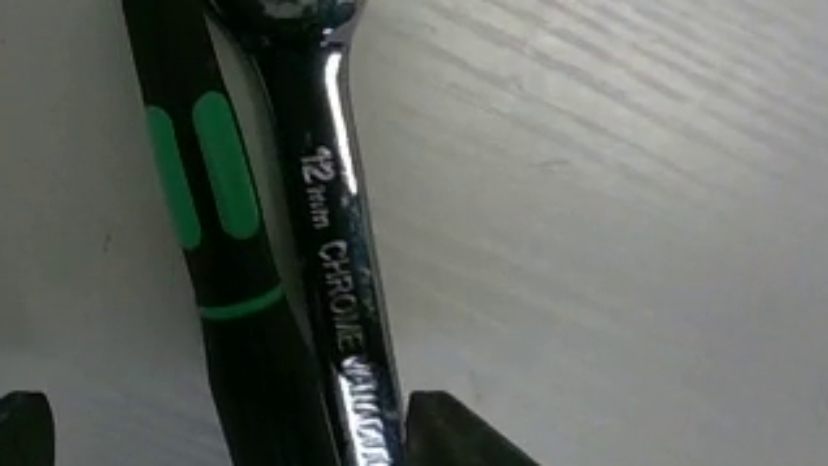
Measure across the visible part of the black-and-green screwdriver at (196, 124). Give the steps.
True size ≈ 1.2 cm
Edges: (150, 137), (233, 115)
Size in pixels = √((233 - 150)² + (137 - 115)²) = 86 px
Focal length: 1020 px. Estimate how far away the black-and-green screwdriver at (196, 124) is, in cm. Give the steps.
Depth = focal length × true size / size in pixels = 1020 × 1.2 / 86 = 14.2 cm
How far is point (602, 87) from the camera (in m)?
0.152
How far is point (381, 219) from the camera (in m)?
0.158
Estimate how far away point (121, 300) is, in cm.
16.2
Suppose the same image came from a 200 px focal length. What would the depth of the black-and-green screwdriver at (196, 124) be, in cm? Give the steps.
Depth = focal length × true size / size in pixels = 200 × 1.2 / 86 = 2.8 cm
